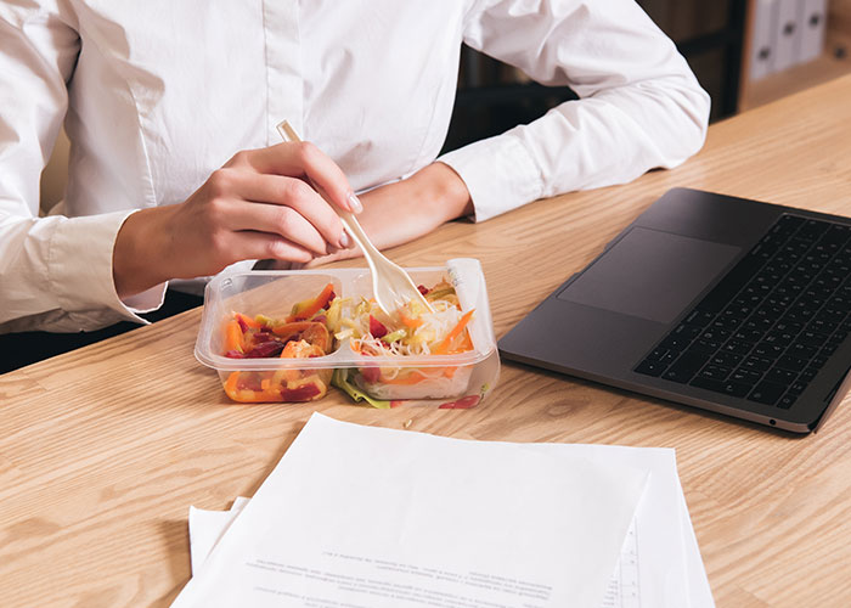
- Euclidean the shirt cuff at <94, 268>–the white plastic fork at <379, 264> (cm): 21.1
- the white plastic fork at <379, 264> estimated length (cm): 15.6
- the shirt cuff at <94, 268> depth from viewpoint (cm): 98.9
